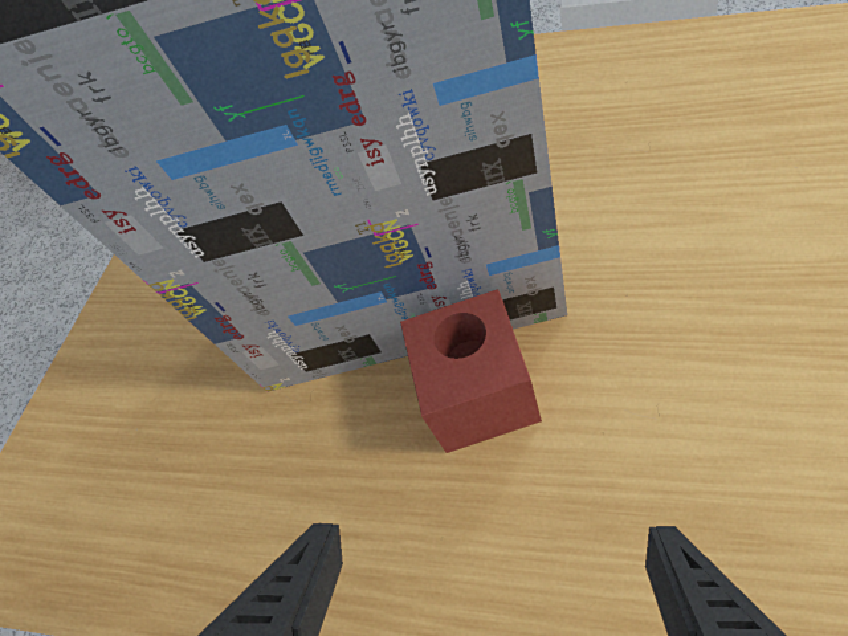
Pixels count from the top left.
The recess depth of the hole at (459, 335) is 3.1 cm.
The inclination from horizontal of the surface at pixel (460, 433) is 90 degrees.
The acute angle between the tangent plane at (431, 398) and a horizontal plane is 0 degrees.
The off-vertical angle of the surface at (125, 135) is 0 degrees.
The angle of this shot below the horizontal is 53 degrees.
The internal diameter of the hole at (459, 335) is 2.9 cm.
